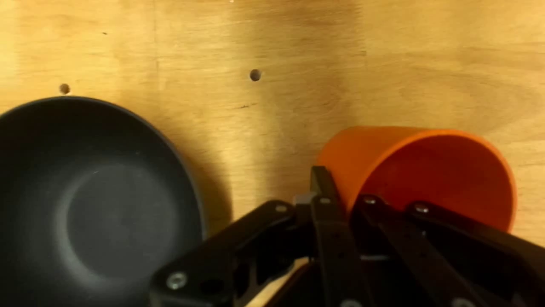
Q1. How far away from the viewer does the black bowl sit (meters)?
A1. I'd say 0.257 m.

